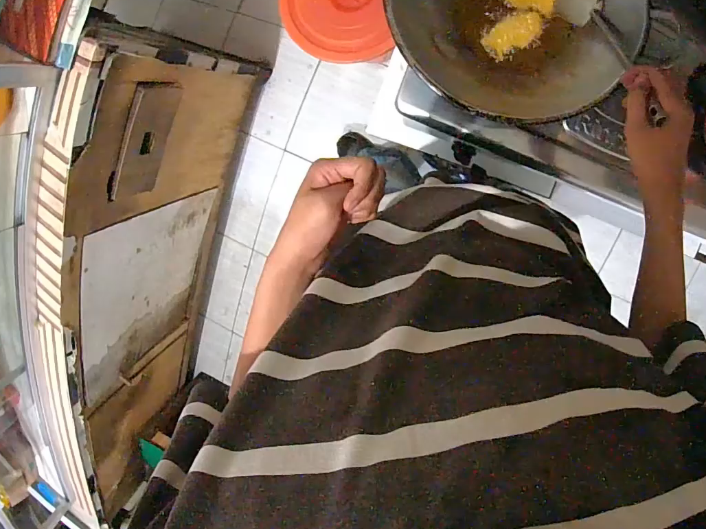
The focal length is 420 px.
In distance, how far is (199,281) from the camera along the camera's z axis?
1523 mm

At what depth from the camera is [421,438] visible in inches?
8.31

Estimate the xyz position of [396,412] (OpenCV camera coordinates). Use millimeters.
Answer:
(22, 84, 230)

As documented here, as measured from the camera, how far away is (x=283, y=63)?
1342 mm

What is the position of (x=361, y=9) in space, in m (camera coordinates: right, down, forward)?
(-0.004, -0.617, 0.895)

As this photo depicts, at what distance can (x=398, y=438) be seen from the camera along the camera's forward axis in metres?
0.215

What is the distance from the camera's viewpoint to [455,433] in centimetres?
20.9

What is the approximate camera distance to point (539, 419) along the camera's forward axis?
0.203 metres

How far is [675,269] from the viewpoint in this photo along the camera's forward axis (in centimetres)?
32.4

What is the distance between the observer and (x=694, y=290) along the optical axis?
1.193 metres

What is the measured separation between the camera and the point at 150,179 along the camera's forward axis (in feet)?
3.093
